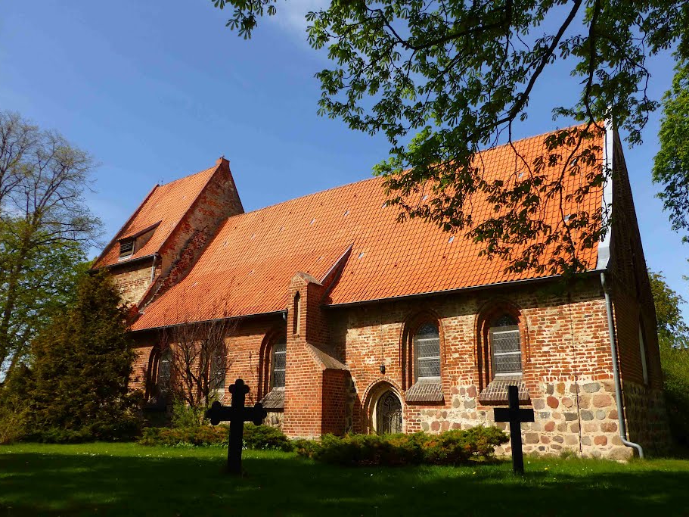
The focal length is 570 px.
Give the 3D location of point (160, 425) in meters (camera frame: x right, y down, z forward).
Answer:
(-6.38, 5.80, 19.94)

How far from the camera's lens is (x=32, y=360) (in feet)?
65.8

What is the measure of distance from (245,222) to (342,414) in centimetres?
1152

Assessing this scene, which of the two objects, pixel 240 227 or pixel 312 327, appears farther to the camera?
pixel 240 227

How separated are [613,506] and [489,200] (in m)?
4.83

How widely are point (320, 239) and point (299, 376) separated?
19.7 ft

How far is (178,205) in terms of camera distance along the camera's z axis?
26.7 metres

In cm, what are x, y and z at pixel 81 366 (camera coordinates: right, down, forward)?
(-847, 348, 1852)

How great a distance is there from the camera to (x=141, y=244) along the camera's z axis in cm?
2576

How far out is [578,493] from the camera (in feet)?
26.0

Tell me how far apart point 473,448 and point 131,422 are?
11.8 meters

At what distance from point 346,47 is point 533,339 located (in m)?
8.29

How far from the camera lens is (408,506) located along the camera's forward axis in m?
7.33

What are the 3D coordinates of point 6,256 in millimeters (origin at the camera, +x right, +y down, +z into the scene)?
(-14433, -97, 24607)

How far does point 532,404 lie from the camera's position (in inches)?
512

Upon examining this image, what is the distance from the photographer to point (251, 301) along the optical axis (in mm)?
18806

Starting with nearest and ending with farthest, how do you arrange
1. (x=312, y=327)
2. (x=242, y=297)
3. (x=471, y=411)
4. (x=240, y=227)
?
(x=471, y=411), (x=312, y=327), (x=242, y=297), (x=240, y=227)

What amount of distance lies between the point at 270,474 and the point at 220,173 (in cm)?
1951

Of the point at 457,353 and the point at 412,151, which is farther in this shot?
the point at 457,353

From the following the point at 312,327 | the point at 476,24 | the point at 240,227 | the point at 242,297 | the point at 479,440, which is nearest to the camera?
the point at 476,24

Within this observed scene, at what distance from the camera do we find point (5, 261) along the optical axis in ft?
80.2

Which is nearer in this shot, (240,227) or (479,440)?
(479,440)

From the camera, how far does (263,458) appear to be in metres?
12.6
